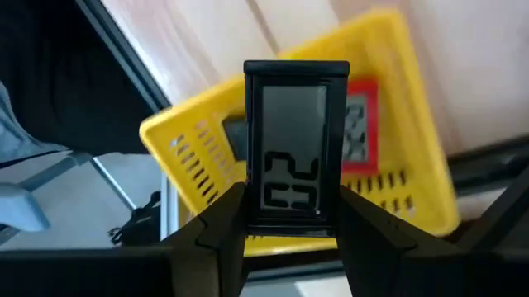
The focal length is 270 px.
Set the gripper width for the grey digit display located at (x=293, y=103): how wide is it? That'd be about 2.0 cm.
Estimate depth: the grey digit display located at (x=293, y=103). 8.9 cm from the camera.
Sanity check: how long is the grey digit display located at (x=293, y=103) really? I'd put the grey digit display located at (x=293, y=103) at 4.3 cm.
